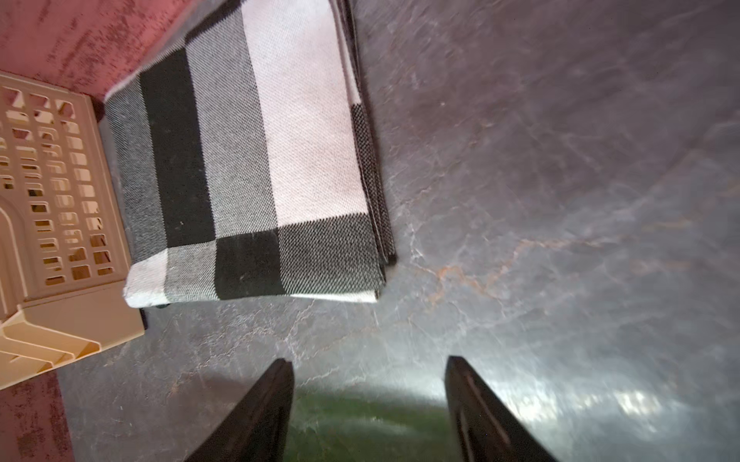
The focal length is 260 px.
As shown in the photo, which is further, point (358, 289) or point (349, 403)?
point (349, 403)

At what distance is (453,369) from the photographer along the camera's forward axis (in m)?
0.086

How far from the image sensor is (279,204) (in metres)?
0.208

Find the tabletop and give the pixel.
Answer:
(581, 399)

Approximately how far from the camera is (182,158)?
0.254 meters

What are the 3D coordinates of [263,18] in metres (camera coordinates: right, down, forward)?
(-0.081, -0.153, 0.203)

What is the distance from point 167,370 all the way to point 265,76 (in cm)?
35.8

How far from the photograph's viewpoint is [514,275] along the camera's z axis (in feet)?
0.514

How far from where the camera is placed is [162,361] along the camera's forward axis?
33.8 cm

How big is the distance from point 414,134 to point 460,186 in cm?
4.5

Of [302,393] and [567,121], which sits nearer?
[567,121]

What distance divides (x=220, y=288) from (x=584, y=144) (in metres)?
0.280

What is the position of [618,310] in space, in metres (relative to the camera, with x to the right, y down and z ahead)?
(0.133, 0.041, 0.137)

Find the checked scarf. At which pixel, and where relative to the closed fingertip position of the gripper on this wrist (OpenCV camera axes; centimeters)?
(247, 160), offset (-10.1, -10.3, 12.4)

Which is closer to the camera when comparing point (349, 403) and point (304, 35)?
point (304, 35)

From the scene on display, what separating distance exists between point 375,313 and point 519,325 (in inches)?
3.78

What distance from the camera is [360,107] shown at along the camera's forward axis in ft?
0.608

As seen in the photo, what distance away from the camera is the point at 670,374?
0.427ft

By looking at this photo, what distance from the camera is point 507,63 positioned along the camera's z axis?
0.492 ft
